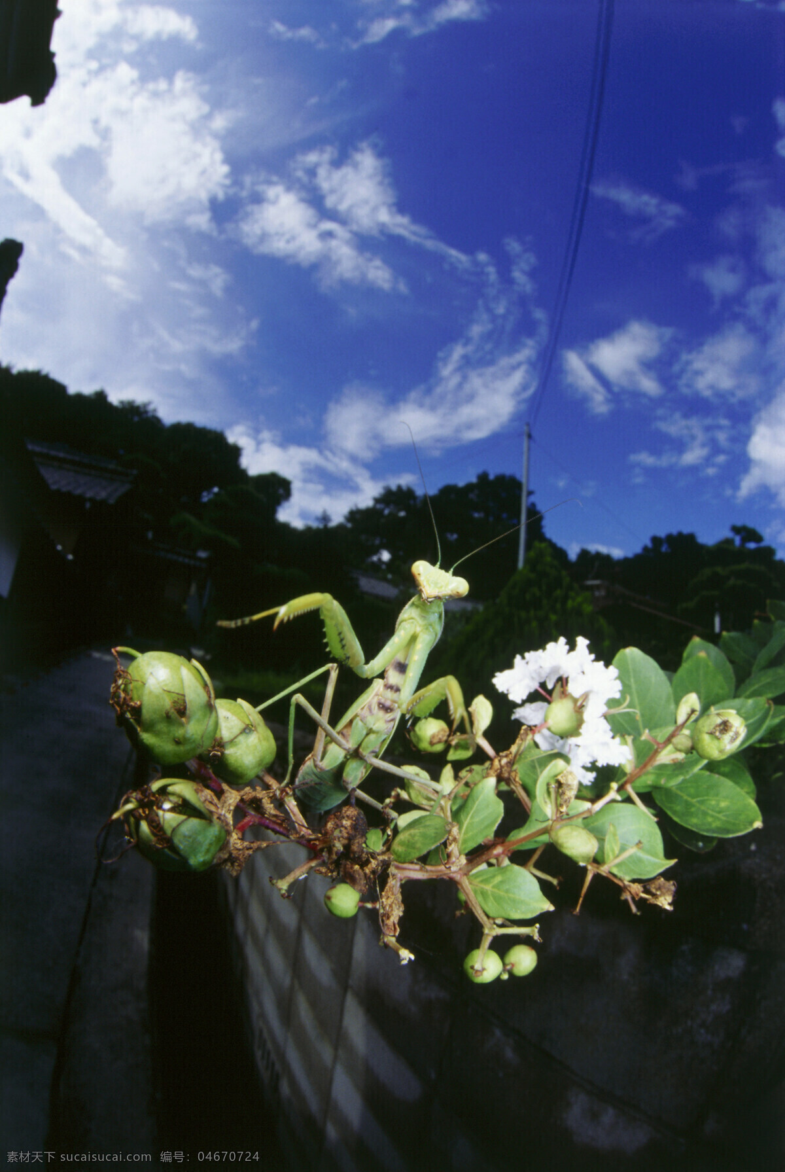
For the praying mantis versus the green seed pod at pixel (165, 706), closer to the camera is the green seed pod.
